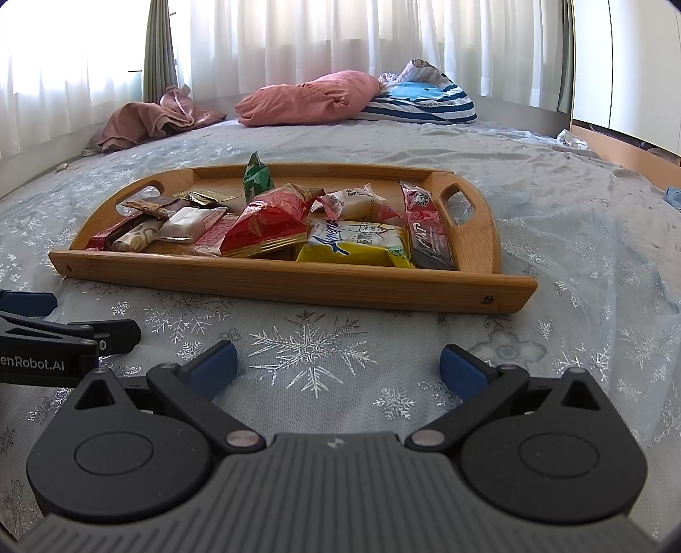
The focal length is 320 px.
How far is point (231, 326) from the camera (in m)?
0.167
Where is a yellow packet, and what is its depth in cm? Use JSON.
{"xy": [357, 246], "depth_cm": 18.6}
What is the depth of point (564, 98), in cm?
116.5
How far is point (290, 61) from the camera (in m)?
1.386
